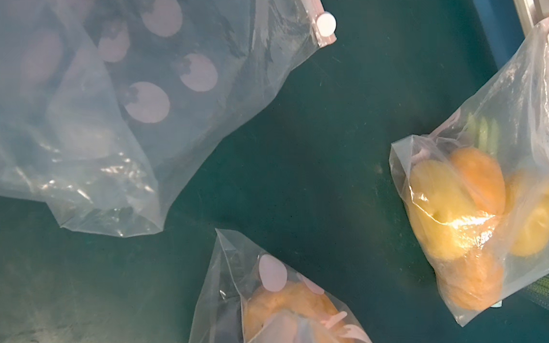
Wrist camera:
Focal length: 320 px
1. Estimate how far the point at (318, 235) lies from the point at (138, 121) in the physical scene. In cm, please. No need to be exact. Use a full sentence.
The distance of the point at (138, 121) from the point at (318, 235) is about 16 cm.
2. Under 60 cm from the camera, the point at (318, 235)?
Yes
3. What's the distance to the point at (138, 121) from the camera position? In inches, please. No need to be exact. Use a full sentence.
From where the picture was taken, the point at (138, 121) is about 8 in away.
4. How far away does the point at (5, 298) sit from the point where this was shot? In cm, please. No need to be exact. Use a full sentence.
Seen from the camera, the point at (5, 298) lies at a depth of 18 cm.
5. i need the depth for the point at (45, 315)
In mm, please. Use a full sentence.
In camera coordinates, the point at (45, 315) has a depth of 194 mm.
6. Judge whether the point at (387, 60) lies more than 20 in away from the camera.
No
